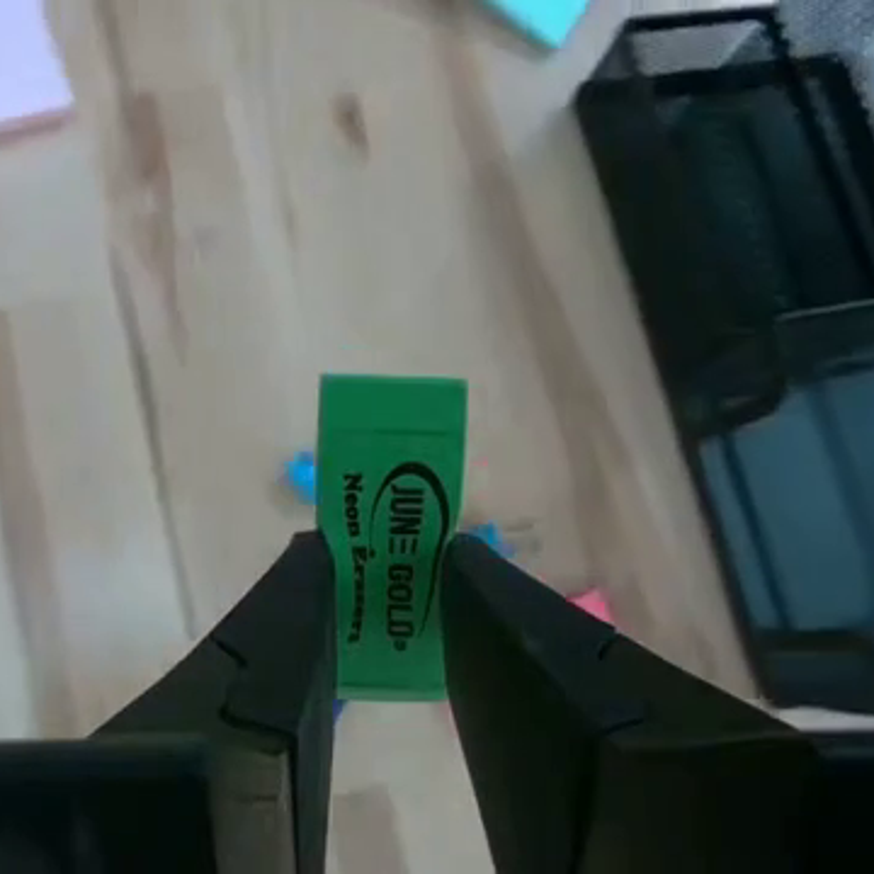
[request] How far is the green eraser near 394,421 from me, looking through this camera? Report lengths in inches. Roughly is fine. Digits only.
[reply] 4
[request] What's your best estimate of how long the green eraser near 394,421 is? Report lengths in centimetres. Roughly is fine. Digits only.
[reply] 4
